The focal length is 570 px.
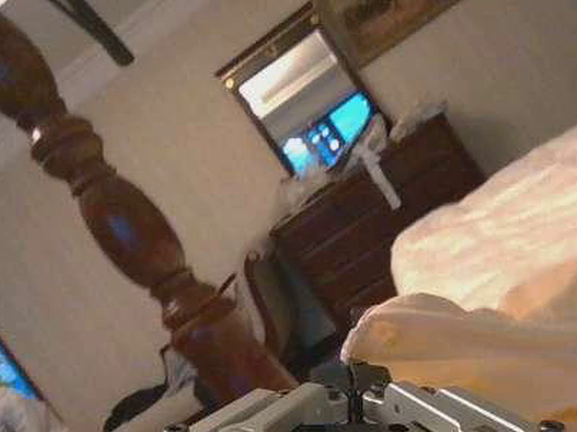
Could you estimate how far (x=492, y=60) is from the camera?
3.482 metres

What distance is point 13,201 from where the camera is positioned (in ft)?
13.199

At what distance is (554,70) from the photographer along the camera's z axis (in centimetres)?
343.2

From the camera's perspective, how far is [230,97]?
3.725 m

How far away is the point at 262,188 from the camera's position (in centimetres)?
374.9

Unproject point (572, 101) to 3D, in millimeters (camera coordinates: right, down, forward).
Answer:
(1760, -709, 3432)

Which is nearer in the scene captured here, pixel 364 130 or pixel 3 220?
pixel 364 130

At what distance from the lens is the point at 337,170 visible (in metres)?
3.235

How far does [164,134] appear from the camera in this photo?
3814 mm

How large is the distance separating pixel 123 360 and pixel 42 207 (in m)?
1.212

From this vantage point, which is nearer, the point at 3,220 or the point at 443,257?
the point at 443,257

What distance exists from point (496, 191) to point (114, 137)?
9.764ft

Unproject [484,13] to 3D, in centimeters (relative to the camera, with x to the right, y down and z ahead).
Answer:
(121.3, -124.9, 346.7)

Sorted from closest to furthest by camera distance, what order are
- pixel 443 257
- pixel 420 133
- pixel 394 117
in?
pixel 443 257, pixel 420 133, pixel 394 117

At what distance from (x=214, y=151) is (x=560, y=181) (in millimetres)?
2891

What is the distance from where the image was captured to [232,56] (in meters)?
3.706

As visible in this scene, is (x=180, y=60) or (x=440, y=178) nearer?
(x=440, y=178)

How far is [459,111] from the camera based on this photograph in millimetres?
3531

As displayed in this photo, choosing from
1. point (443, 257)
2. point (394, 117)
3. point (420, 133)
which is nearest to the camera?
point (443, 257)

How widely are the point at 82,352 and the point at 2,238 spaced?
38.88 inches

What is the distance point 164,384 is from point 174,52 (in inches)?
89.16

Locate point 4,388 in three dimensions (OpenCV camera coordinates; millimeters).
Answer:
(-1605, 983, 3202)

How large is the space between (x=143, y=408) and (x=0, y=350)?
1245 millimetres
